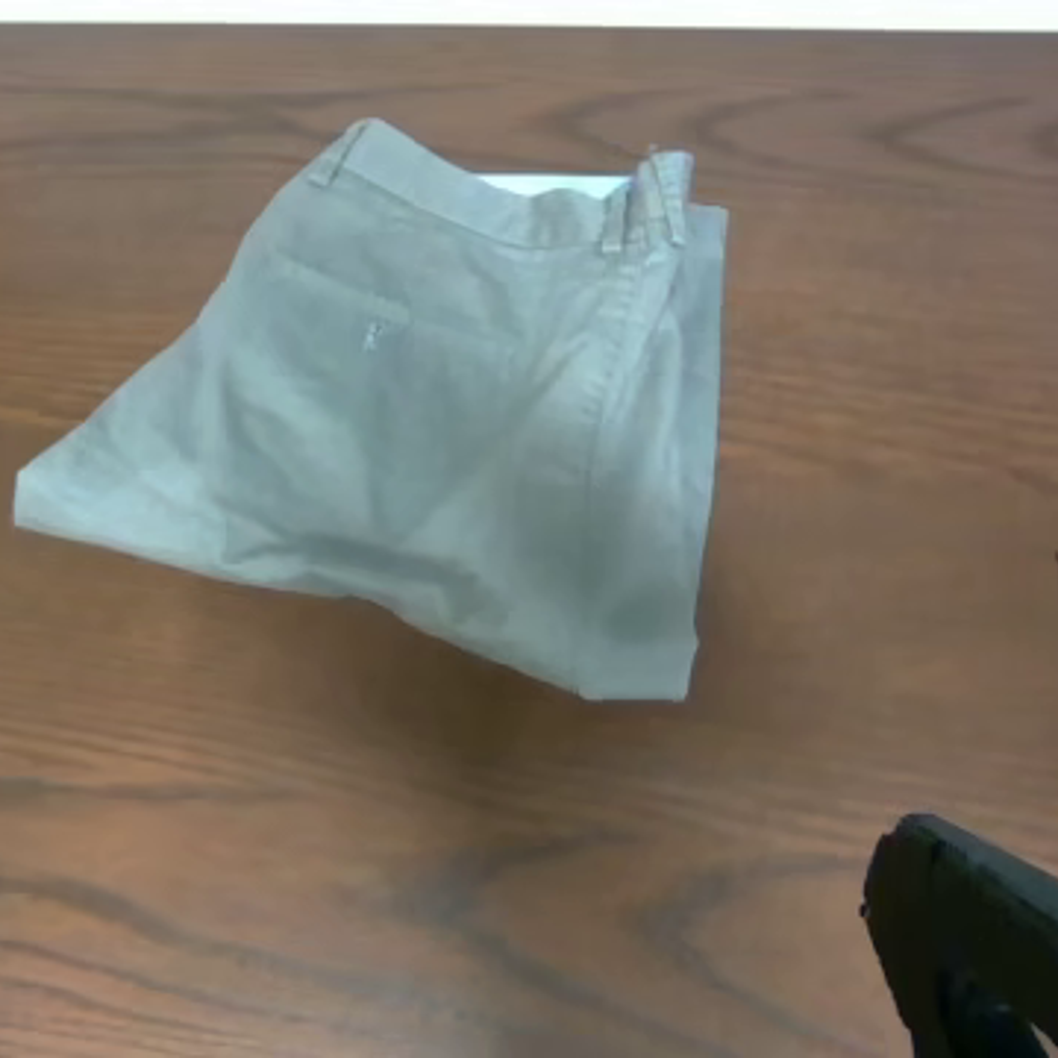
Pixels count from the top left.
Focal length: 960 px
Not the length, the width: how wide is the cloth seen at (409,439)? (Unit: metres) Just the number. 0.292
